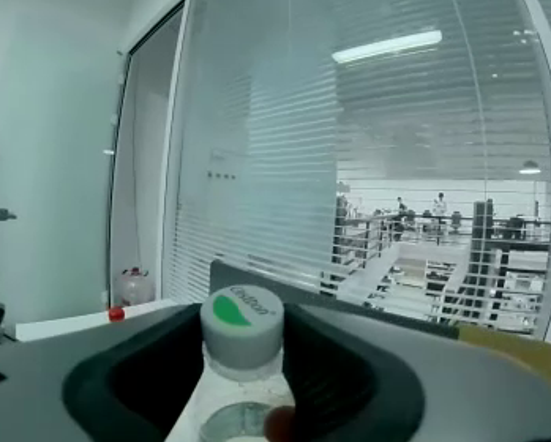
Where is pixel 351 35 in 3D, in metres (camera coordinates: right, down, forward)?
(0.218, -0.479, 0.512)

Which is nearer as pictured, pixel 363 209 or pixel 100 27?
pixel 363 209

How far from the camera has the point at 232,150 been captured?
78.6cm

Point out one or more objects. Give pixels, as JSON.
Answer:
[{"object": "bottle", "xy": [243, 408]}]

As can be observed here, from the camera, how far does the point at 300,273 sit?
67.6cm

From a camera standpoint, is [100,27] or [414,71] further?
[100,27]

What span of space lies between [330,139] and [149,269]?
210.7cm

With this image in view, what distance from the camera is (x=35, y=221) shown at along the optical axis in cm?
108.4

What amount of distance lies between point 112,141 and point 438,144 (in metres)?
1.951

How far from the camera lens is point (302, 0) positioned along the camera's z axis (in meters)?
0.570

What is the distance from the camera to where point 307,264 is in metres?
0.662

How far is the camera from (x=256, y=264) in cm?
76.0

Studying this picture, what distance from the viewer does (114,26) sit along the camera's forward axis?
4.205 feet

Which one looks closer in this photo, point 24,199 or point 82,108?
point 24,199

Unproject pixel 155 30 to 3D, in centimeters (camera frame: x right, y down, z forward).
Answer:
(-80.5, -131.5, 119.7)

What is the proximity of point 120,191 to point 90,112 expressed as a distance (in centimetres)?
73.5

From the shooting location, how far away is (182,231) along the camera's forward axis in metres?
0.969

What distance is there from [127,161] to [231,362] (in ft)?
7.342
